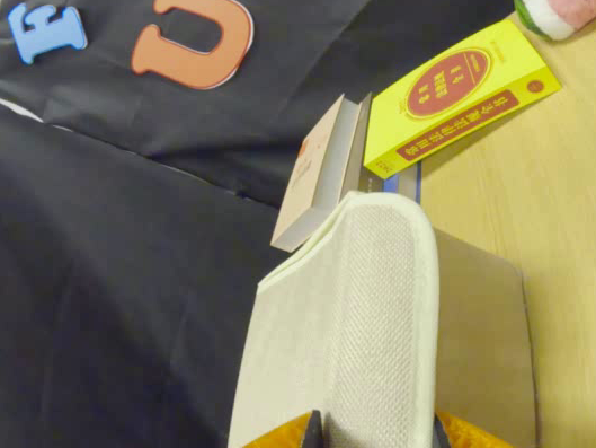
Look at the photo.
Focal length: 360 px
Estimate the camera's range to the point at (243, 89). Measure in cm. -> It's about 81.9 centimeters away.
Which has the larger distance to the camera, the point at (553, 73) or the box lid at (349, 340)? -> It's the point at (553, 73).
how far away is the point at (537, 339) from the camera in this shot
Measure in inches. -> It's 8.2 inches away.
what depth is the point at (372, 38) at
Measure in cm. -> 64.7 centimeters.
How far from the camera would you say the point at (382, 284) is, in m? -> Its depth is about 0.143 meters.
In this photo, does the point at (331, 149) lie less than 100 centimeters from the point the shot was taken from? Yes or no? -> Yes.
